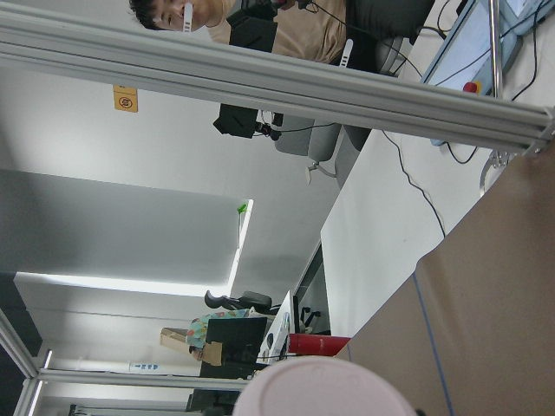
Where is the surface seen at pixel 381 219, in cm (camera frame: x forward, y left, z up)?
(127.9, -32.7, -4.2)

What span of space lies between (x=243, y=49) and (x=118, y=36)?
13.3 cm

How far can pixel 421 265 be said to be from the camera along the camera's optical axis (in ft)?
2.709

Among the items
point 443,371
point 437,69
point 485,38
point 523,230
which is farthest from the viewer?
point 437,69

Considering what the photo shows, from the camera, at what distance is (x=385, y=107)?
1.612ft

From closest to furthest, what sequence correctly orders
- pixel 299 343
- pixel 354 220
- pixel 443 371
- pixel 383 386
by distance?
pixel 383 386, pixel 443 371, pixel 299 343, pixel 354 220

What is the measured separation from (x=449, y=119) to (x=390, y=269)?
73.8 centimetres

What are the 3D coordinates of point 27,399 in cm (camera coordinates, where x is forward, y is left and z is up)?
(121.5, 76.6, -58.8)

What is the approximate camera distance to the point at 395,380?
34.51 inches

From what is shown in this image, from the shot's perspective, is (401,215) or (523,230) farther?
(401,215)

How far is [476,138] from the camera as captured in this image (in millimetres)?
537

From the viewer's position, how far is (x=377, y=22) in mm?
1324

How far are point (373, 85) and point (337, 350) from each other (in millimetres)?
1067

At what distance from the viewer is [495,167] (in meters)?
0.780

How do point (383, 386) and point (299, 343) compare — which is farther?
point (299, 343)

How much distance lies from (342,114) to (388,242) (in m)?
0.787

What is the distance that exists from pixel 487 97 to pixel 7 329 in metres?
1.149

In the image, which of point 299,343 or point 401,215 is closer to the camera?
point 401,215

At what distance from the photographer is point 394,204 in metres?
1.205

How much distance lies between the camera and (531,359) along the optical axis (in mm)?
541

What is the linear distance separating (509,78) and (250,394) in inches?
32.61

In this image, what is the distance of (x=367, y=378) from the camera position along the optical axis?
224 millimetres

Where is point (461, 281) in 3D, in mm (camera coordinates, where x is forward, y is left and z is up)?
(702, -321, -131)
